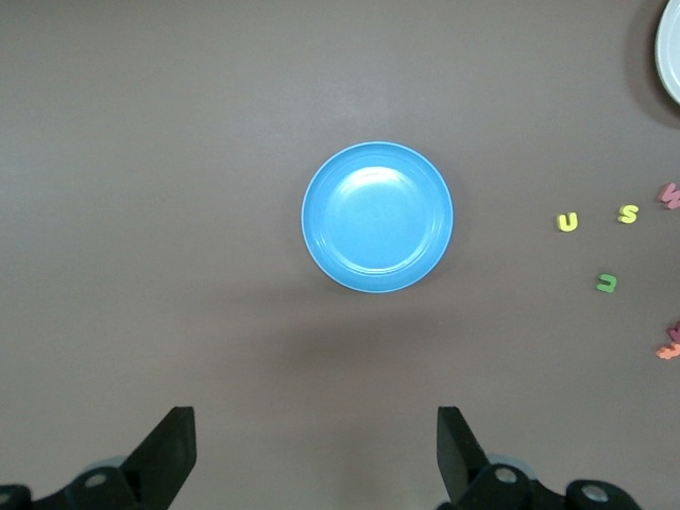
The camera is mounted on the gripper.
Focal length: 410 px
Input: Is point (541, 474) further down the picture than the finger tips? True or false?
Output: True.
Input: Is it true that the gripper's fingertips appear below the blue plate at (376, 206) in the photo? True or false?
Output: True.
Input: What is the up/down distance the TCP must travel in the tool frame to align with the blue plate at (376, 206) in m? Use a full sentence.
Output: In the wrist camera image, the vertical offset of the blue plate from the gripper's pointing line is 0.099 m up.
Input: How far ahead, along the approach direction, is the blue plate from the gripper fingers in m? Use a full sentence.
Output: Ignoring sideways offset, the blue plate is ahead of the fingertips along the tool axis by 0.399 m.
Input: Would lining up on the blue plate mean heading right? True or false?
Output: true
